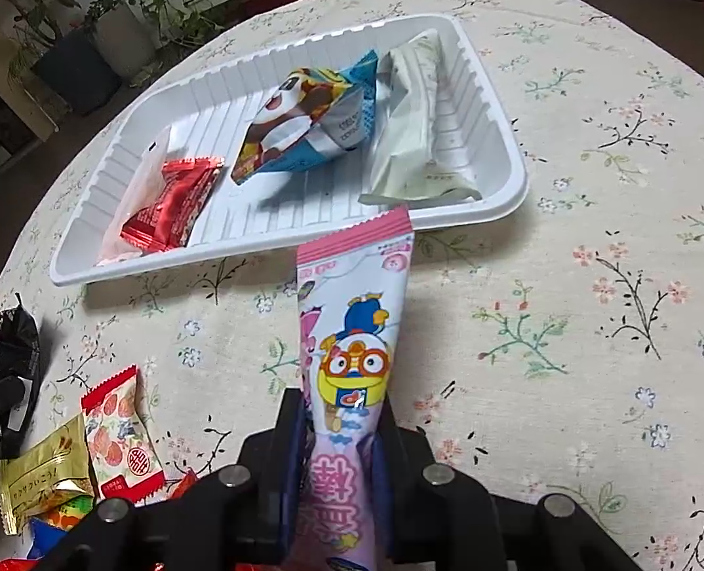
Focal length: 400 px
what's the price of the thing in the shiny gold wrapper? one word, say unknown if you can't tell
Unknown
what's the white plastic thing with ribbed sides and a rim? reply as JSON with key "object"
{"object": "tray"}
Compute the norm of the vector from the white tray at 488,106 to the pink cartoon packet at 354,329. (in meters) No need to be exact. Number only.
0.12
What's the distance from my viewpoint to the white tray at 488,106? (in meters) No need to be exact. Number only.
0.16
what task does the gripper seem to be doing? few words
moving snack packets into a tray
